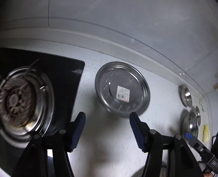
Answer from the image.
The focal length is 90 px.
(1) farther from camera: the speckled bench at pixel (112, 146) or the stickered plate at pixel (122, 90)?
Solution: stickered plate
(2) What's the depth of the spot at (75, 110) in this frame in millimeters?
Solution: 192
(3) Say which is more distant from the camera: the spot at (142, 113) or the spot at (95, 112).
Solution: spot at (142, 113)
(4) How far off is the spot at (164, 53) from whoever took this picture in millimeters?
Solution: 253
